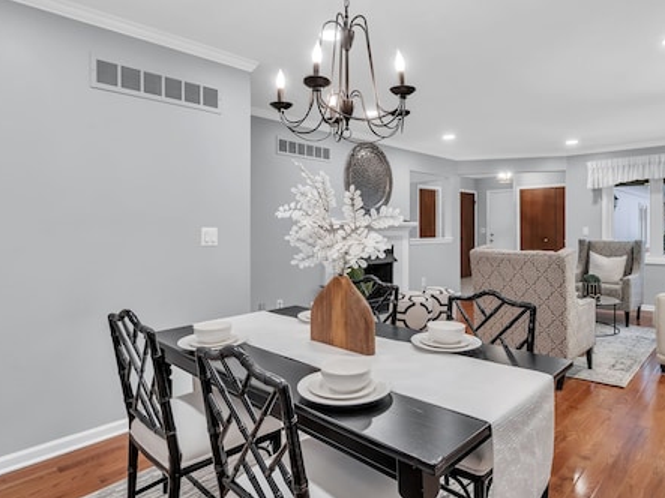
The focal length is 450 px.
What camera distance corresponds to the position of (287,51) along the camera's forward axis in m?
3.07

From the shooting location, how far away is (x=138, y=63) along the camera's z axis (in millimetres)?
2778

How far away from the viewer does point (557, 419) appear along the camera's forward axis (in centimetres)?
280

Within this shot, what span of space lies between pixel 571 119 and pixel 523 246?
12.0ft

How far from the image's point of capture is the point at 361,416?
1.20 metres

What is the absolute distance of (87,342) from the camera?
2.63m

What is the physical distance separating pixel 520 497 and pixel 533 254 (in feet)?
7.93

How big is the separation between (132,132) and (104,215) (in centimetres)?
52

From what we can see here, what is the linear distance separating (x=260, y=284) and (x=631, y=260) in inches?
183

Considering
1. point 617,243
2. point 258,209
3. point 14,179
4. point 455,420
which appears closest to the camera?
point 455,420

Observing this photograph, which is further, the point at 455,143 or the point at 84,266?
the point at 455,143

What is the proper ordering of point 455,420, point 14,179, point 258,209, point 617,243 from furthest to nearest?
point 617,243, point 258,209, point 14,179, point 455,420

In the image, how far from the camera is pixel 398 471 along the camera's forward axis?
1.07 meters

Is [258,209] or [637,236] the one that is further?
[637,236]

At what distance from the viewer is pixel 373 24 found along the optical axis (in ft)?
8.64

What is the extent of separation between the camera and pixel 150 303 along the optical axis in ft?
9.34

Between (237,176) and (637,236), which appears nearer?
(237,176)

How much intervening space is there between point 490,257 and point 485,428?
2.66 meters

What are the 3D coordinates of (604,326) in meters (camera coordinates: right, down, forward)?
(3.30, 0.94, 5.24)

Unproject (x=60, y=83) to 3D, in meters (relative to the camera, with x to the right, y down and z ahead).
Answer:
(-1.44, -0.89, 2.50)

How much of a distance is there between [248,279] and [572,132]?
443cm

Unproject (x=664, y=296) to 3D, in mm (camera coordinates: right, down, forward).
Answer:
(2683, 383, 3462)

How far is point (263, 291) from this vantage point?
452 centimetres
